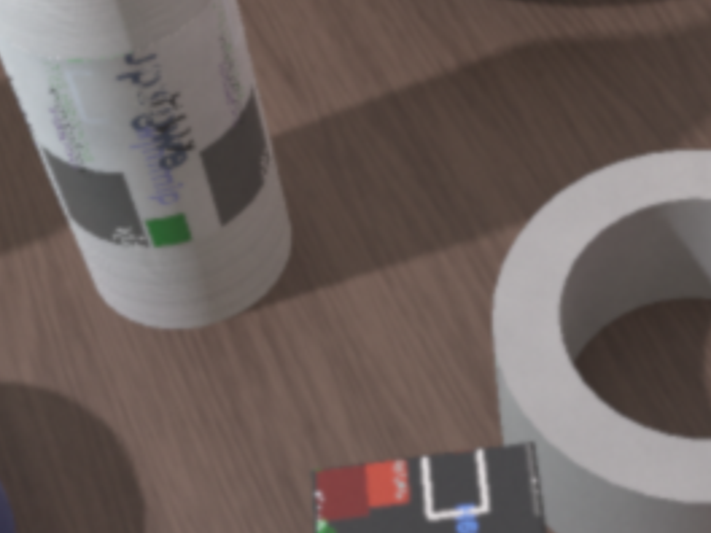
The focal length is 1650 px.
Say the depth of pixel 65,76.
410mm.
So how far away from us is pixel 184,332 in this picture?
496mm.
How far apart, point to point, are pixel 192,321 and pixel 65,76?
106mm.
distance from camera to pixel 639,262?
464mm.
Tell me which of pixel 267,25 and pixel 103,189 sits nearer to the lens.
Pixel 103,189.
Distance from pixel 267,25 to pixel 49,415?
158mm.
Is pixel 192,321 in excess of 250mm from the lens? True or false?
True.
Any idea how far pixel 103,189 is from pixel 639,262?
147mm.
